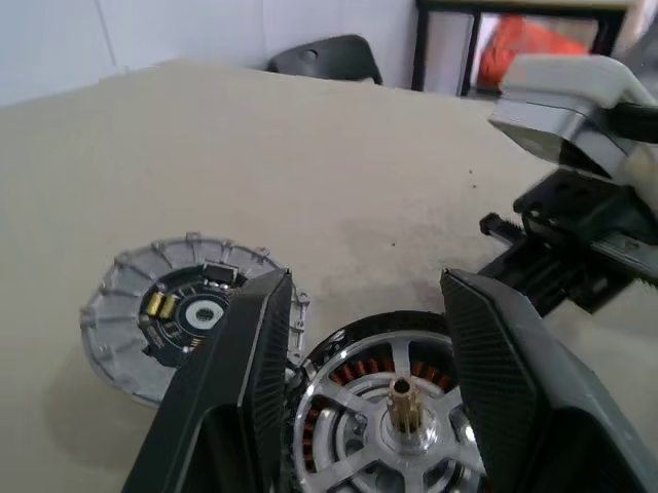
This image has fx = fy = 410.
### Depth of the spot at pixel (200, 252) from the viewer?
The depth is 0.183 metres.

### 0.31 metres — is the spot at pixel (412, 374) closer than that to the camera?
Yep

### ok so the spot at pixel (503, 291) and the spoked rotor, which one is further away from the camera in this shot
It would be the spoked rotor.

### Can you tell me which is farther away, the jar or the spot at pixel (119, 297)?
No jar in view, so I can't say.

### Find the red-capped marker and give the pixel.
I'd need a view that shows the red-capped marker, and this one doesn't.

